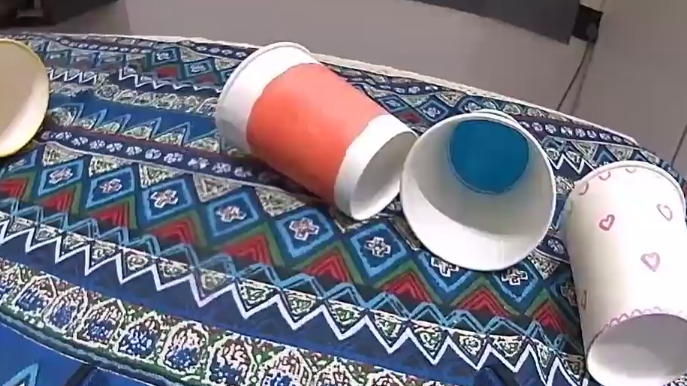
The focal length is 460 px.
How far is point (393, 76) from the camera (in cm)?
44.4
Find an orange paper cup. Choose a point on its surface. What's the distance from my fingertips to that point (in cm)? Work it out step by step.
Where the fingertips would meet: at (287, 369), depth ≈ 12.9 cm
Orange paper cup: at (284, 108), depth ≈ 22.2 cm
Ahead = object depth − fingertip depth = 22.2 − 12.9 = 9.3 cm
Right of the fingertips ≈ -0.1 cm
Down from the fingertips ≈ -10.3 cm
Distance = √(ahead² + right² + down²) = √(9.3² + (-0.1)² + (-10.3)²) = 13.9 cm
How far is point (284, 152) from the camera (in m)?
0.227
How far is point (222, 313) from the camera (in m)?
0.177
